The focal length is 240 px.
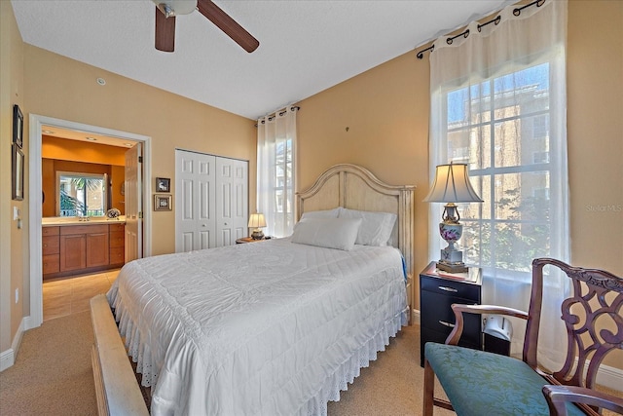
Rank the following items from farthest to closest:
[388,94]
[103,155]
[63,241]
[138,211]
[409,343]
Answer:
1. [103,155]
2. [63,241]
3. [138,211]
4. [388,94]
5. [409,343]

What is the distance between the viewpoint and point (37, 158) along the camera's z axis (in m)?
2.59

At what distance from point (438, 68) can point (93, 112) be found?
12.9 ft

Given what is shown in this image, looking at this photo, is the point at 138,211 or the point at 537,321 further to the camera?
the point at 138,211

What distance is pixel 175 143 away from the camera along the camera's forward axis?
3.71 metres

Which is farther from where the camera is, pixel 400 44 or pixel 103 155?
pixel 103 155

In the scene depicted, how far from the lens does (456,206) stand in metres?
2.13

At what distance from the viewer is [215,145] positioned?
420 cm

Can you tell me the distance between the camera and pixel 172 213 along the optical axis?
12.2 ft

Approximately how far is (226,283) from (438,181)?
1.80 metres

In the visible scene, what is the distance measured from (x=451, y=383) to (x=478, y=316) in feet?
2.50

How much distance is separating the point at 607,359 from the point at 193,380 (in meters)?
2.64

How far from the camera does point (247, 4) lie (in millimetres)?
2016

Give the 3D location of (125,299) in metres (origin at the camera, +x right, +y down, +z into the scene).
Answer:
(-1.22, 0.60, 1.60)

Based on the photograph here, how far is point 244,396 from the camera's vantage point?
0.99m

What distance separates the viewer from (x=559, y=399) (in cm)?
75

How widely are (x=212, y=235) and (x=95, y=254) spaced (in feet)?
7.77

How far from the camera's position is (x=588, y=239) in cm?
173

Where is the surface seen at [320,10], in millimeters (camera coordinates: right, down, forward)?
(79, -1681, 2082)

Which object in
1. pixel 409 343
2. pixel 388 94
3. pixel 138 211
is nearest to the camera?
pixel 409 343

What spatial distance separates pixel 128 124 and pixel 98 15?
4.51ft

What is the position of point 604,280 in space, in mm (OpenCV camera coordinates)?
(1229, 303, 1028)

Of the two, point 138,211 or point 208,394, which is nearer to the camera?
point 208,394
